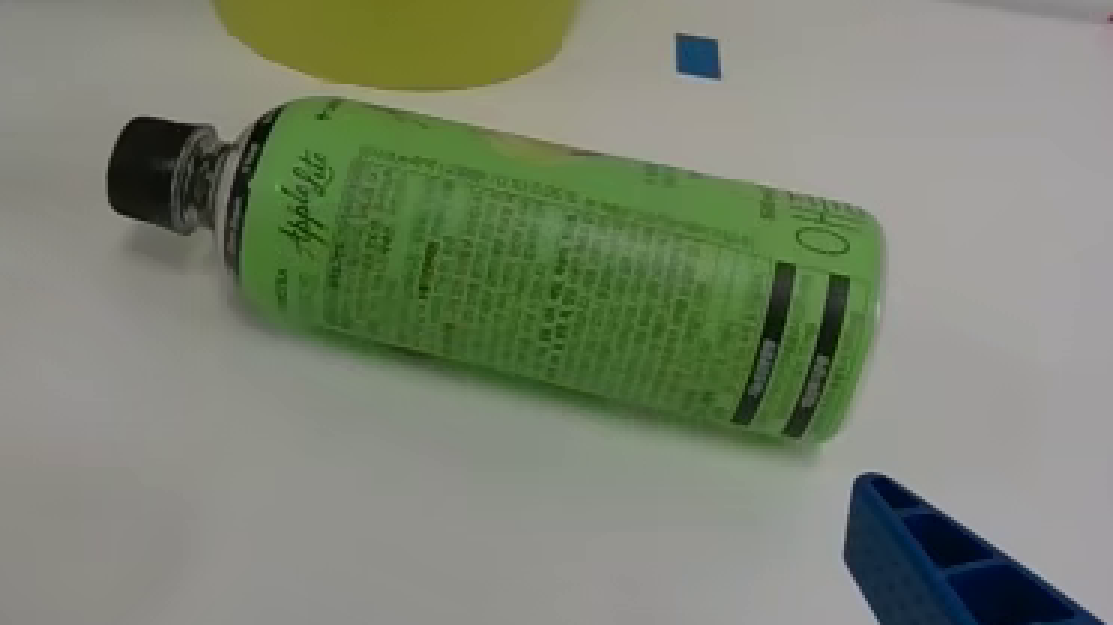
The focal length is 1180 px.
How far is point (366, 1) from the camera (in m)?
0.43
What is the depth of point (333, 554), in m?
0.27
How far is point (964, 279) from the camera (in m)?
0.39
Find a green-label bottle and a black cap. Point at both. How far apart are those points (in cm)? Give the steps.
Green-label bottle: at (629, 282), depth ≈ 28.7 cm
Black cap: at (142, 168), depth ≈ 32.6 cm
Difference across the image ≈ 13.1 cm
Depth difference = 32.6 - 28.7 = 3.9 cm
Distance = √(difference across the image² + depth difference²) = √(13.1² + 3.9²) = 13.7 cm
